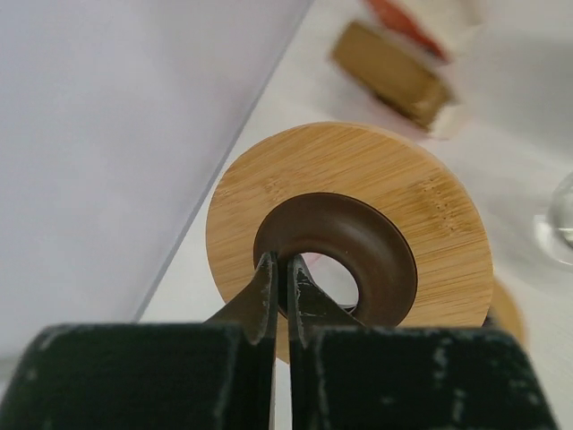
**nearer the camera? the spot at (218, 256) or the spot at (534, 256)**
The spot at (218, 256).

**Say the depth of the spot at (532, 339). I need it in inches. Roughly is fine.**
Approx. 14 in.

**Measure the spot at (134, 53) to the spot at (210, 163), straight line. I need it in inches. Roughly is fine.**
Approx. 9 in.

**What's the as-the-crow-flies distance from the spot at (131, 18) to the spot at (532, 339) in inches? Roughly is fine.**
Approx. 24 in.

